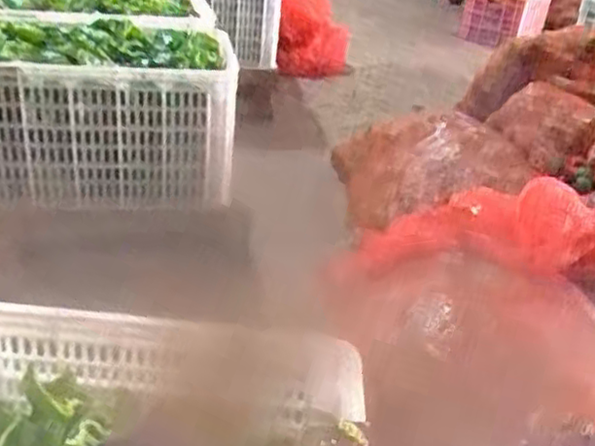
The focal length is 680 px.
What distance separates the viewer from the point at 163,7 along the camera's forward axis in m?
1.763

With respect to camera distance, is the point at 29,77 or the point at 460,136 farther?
the point at 460,136

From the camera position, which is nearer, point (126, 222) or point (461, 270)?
point (461, 270)

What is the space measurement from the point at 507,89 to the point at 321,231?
900mm

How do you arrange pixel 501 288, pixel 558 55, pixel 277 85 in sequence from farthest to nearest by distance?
1. pixel 277 85
2. pixel 558 55
3. pixel 501 288

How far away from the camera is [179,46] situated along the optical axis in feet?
4.341

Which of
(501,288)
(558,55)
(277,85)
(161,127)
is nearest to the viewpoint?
(501,288)

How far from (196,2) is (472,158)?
798mm

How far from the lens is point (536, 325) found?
42.57 inches

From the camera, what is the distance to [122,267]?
1.352m

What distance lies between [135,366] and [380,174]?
2.904 feet

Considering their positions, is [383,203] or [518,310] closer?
[518,310]

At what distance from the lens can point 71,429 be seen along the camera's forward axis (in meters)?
0.778

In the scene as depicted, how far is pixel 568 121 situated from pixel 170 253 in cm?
109.4

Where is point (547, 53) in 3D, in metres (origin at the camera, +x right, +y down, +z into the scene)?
(0.668, -0.451, 1.803)

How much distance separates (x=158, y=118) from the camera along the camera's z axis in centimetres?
124.0

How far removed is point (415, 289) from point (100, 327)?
579mm

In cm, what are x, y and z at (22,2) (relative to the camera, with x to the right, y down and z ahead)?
(-60.2, -48.4, 150.9)

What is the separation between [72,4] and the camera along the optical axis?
154.1 centimetres

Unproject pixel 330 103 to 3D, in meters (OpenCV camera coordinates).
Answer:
(0.110, -0.400, 2.275)

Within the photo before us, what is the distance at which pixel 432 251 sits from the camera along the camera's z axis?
1160mm

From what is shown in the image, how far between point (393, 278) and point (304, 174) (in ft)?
1.917

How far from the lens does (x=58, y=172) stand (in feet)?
4.137
